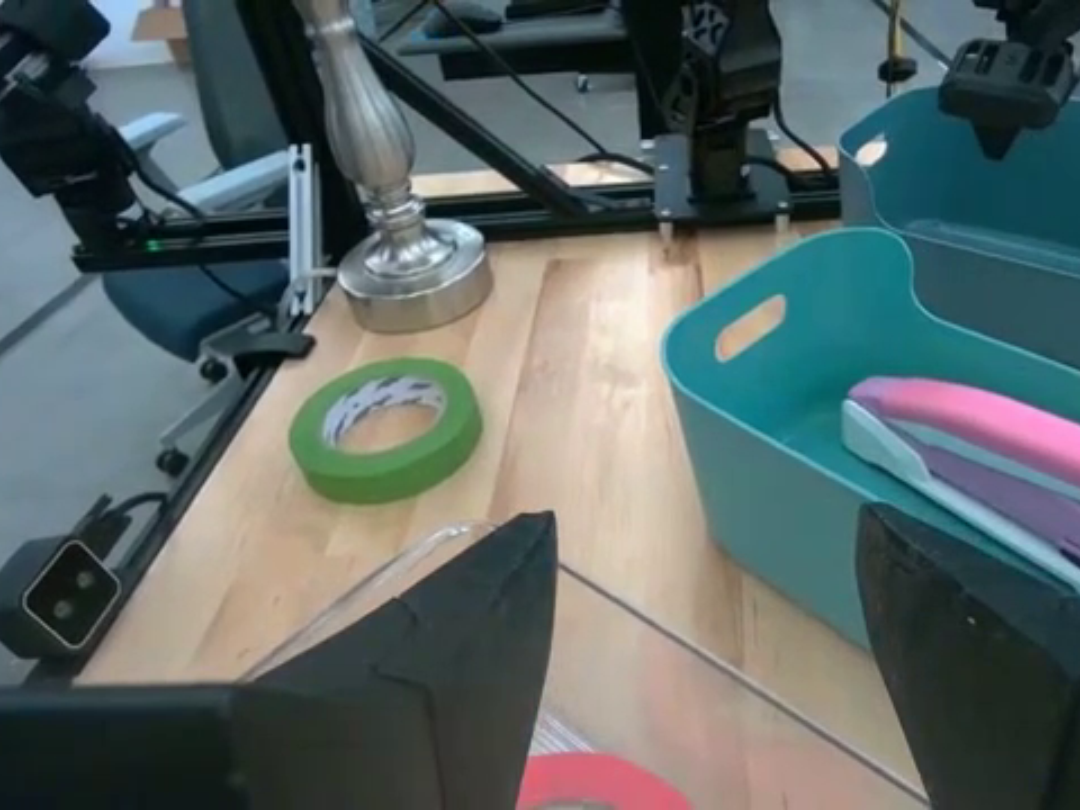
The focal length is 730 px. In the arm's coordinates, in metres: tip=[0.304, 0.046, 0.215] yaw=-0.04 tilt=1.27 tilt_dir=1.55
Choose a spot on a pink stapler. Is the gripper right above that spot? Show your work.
Pink stapler: at (1051, 484)
Spot straight below the gripper: below the image
Offset right in the image ≈ 0.167 m
Offset up in the image ≈ 0.171 m
Image right, in the arm's axes = (cos(yaw), sin(yaw)) = (cos(-0.04), sin(-0.04)) = (0.999, -0.040)
Image up, in the arm's axes = (-sin(yaw), cos(yaw)) = (0.040, 0.999)
Move = offset right × image right + offset up × image up = 0.167 × (0.999, -0.040) + 0.171 × (0.040, 0.999) = (0.174, 0.164) m
Target = tip + move = (0.304, 0.046) + (0.174, 0.164) = (0.478, 0.210) m
Distance to move = √(0.174² + 0.164²) = 0.239 m
Lined up (within 0.02 m)? 0.239 ≥ 0.02, so no
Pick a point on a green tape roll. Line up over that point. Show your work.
Green tape roll: at (392, 473)
Spot straight below the gripper: below the image
Offset right in the image ≈ -0.178 m
Offset up in the image ≈ 0.247 m
Image right, in the arm's axes = (cos(yaw), sin(yaw)) = (cos(-0.04), sin(-0.04)) = (0.999, -0.040)
Image up, in the arm's axes = (-sin(yaw), cos(yaw)) = (0.040, 0.999)
Move = offset right × image right + offset up × image up = -0.178 × (0.999, -0.040) + 0.247 × (0.040, 0.999) = (-0.168, 0.254) m
Target = tip + move = (0.304, 0.046) + (-0.168, 0.254) = (0.136, 0.300) m
Distance to move = √((-0.168)² + 0.254²) = 0.305 m
Lined up before the move (within 0.02 m)? 0.305 ≥ 0.02, so no
